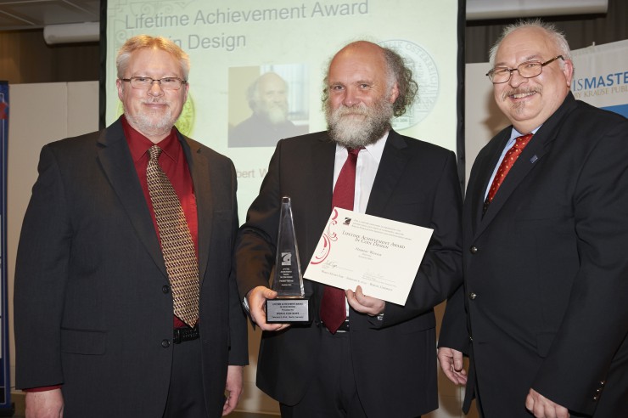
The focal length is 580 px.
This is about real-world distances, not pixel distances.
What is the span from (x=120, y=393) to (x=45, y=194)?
853mm

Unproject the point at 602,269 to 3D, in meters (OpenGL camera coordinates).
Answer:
(0.99, -0.21, -1.96)

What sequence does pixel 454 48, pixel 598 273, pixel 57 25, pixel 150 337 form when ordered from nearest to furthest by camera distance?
pixel 598 273 → pixel 150 337 → pixel 454 48 → pixel 57 25

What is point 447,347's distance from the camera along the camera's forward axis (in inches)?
105

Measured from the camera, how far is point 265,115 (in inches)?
184

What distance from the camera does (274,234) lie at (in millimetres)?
2701

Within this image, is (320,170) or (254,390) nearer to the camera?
(320,170)

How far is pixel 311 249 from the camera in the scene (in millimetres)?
2512

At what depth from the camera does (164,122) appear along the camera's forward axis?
8.38ft

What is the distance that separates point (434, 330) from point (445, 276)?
0.94 feet

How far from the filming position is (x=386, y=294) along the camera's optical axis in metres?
2.26

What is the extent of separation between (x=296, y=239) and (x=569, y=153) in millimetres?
1146

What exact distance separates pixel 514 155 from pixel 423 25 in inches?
87.2

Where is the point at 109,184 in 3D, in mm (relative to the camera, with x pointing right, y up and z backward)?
(-846, 100, -2375)

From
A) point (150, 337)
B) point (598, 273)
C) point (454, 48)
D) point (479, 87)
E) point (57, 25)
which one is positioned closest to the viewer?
point (598, 273)

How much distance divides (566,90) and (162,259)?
5.97 ft

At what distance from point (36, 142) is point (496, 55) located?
5.18m

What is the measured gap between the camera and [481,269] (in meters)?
2.33

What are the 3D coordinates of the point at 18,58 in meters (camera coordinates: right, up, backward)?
(-3.93, 2.00, -7.64)

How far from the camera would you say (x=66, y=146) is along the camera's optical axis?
2.40 meters

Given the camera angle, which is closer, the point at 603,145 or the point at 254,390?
the point at 603,145

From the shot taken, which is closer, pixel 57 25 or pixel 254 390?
pixel 254 390

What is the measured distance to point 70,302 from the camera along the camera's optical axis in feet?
7.61
